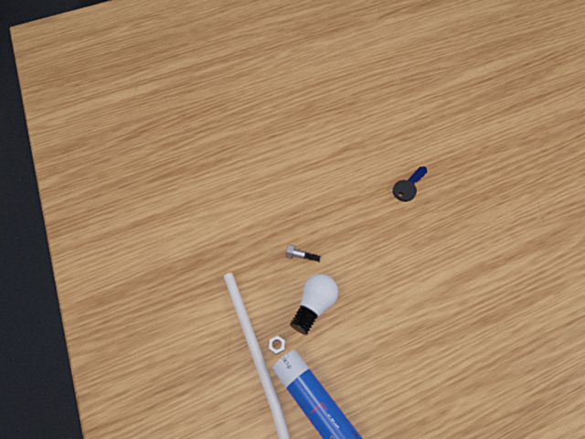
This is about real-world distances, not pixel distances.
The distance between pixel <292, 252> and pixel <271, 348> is 7 cm.
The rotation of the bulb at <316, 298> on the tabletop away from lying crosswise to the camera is 59 deg.
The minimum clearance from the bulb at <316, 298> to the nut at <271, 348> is 1 cm.
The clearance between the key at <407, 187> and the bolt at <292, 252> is 8 cm.
